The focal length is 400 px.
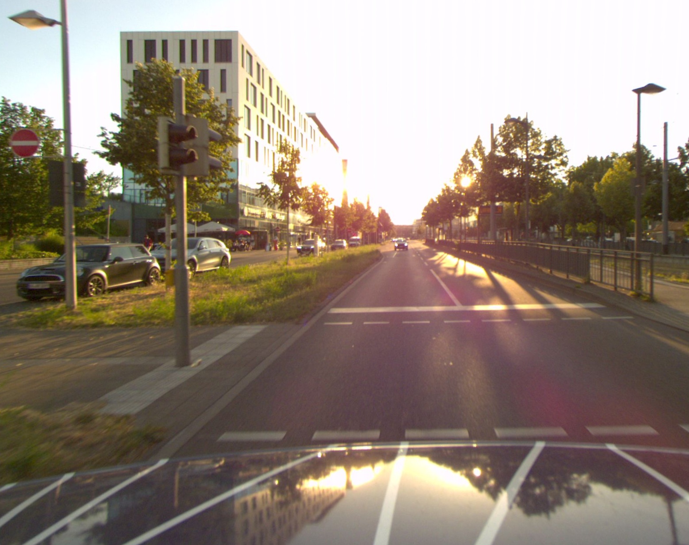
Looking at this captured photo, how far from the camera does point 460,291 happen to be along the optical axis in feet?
37.6

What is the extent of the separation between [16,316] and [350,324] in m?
7.58

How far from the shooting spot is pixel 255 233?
2208 inches

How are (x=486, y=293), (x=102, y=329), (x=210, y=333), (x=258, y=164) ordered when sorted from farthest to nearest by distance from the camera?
(x=258, y=164) > (x=486, y=293) > (x=102, y=329) > (x=210, y=333)

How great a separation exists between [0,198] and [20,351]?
1702cm

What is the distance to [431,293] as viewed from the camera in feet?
37.3

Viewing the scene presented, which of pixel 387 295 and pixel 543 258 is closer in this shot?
pixel 387 295

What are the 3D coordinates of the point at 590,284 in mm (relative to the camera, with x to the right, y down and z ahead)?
(6580, 347, 9766)

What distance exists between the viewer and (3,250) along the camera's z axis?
21868 millimetres

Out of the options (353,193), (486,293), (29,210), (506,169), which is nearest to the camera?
(486,293)

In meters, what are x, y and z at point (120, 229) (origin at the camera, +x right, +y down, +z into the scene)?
(-17.61, -3.70, 35.78)

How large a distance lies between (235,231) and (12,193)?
101 feet

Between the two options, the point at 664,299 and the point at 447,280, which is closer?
the point at 664,299

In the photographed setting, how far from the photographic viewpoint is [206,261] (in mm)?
17049

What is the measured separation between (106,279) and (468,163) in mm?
23880

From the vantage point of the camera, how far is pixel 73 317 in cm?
935

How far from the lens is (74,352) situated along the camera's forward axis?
6939 millimetres

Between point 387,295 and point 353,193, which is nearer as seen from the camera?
point 387,295

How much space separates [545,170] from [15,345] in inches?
752

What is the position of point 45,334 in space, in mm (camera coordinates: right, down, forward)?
(-5156, 1045, 8183)

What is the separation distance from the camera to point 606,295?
28.8 ft

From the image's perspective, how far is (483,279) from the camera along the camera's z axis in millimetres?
14368

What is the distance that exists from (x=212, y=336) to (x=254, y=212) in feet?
151
